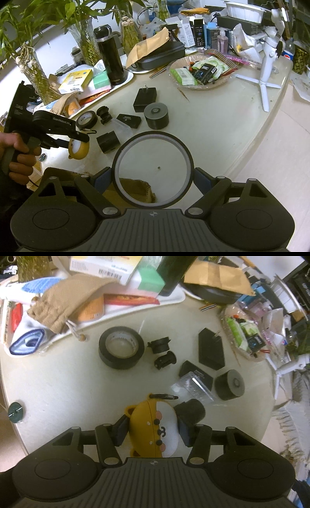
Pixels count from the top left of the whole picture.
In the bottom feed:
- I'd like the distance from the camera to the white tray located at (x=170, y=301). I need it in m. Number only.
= 0.290
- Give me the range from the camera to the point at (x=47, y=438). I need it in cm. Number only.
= 14.9
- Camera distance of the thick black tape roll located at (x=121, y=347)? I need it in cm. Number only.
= 23.3
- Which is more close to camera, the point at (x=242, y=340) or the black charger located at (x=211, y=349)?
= black charger located at (x=211, y=349)
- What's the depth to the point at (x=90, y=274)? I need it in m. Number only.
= 0.165
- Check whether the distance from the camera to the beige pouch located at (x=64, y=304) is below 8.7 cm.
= No.
